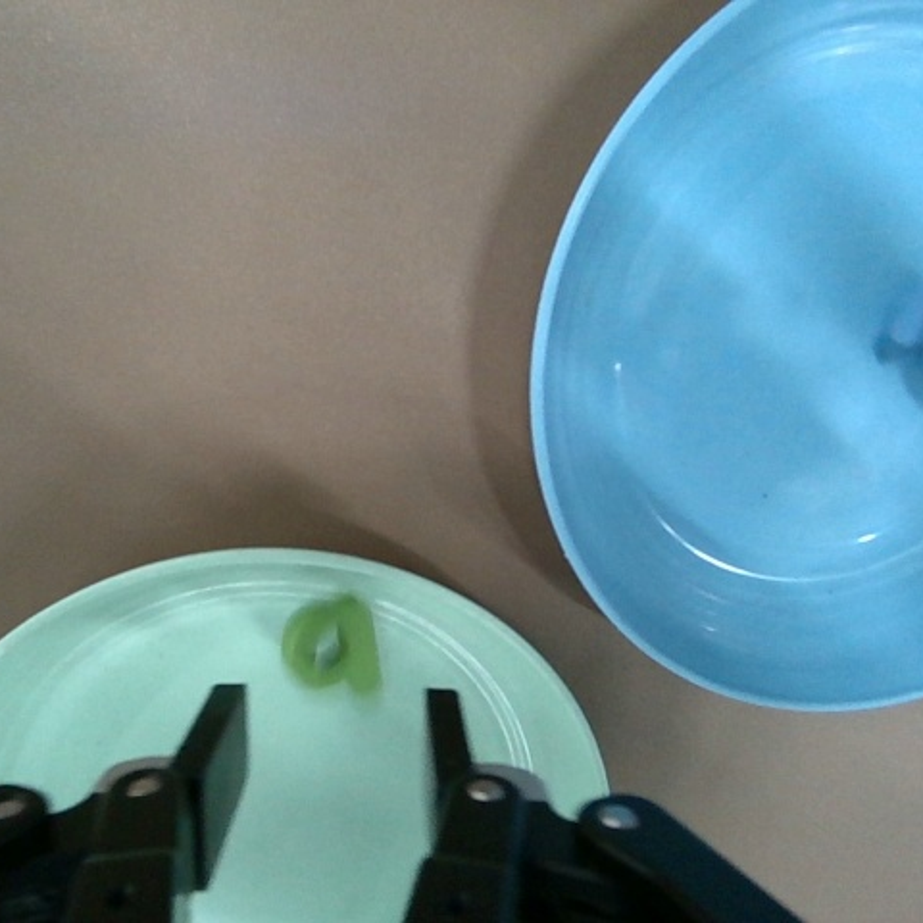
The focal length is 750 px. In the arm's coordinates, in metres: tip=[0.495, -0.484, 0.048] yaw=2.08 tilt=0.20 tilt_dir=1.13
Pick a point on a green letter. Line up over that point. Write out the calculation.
Green letter: pixel (329, 645)
Spot straight below the gripper: (324, 647)
Gap right in the picture ≈ 0.001 m
Gap up in the picture ≈ 0.000 m
Picture right, in the arm's axes = (cos(yaw), sin(yaw)) = (cos(2.08), sin(2.08)) = (-0.487, 0.873)
Picture up, in the arm's axes = (-sin(yaw), cos(yaw)) = (-0.873, -0.487)
Move = gap right · picture right + gap up · picture up = 0.001 · (-0.487, 0.873) + 0.000 · (-0.873, -0.487) = (0.000, 0.001) m
New position = tip + move = (0.495, -0.484) + (0.000, 0.001) = (0.495, -0.483) m
Length of the move = √(0.000² + 0.001²) = 0.001 m
Lined up already (within 0.02 m)? 0.001 < 0.02, so yes
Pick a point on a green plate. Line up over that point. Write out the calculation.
Green plate: pixel (49, 673)
Spot straight below the gripper: (324, 647)
Gap right in the picture ≈ -0.075 m
Gap up in the picture ≈ -0.001 m
Picture right, in the arm's axes = (cos(yaw), sin(yaw)) = (cos(2.08), sin(2.08)) = (-0.487, 0.873)
Picture up, in the arm's axes = (-sin(yaw), cos(yaw)) = (-0.873, -0.487)
Move = gap right · picture right + gap up · picture up = -0.075 · (-0.487, 0.873) + (-0.001) · (-0.873, -0.487) = (0.037, -0.065) m
New position = tip + move = (0.495, -0.484) + (0.037, -0.065) = (0.532, -0.549) m
Length of the move = √(0.037² + (-0.065)²) = 0.075 m
Lined up already (within 0.02 m)? 0.075 ≥ 0.02, so no
